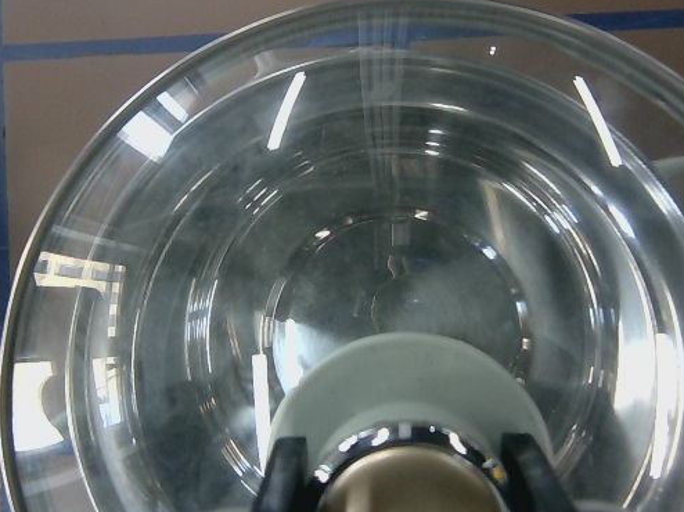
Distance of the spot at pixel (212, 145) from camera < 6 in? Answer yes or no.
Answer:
no
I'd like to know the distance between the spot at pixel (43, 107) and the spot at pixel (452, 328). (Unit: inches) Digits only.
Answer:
11.0
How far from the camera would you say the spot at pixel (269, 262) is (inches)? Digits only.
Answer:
10.0
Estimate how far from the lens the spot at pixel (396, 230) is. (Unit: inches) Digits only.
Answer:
10.1
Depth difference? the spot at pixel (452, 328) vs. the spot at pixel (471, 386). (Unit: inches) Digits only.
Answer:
4.2
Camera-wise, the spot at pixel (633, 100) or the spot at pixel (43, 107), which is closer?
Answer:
spot at pixel (633, 100)
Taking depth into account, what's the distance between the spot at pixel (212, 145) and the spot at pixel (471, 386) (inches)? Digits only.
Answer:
4.7
